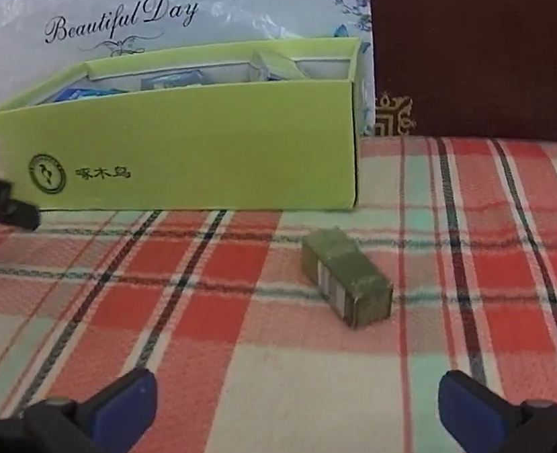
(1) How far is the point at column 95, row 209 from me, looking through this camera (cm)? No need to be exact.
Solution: It's about 36 centimetres away.
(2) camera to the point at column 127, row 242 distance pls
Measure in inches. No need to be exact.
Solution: Looks like 13 inches.
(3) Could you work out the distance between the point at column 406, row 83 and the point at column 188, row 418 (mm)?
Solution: My estimate is 351 millimetres.
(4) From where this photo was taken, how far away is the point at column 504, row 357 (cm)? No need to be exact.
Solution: Approximately 21 centimetres.
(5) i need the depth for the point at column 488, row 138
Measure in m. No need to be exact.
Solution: Approximately 0.42 metres.
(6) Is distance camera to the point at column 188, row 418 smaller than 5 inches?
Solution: No.
